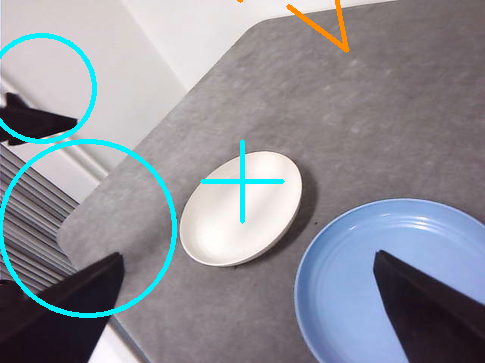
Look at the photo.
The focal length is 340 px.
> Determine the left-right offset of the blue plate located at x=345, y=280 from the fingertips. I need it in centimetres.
Right by 10.2 centimetres.
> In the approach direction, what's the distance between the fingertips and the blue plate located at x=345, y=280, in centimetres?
19.8 centimetres.
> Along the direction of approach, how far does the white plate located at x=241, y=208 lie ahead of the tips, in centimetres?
35.6 centimetres.
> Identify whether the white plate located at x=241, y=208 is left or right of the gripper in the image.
Left.
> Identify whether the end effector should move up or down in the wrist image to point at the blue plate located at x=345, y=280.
Down.
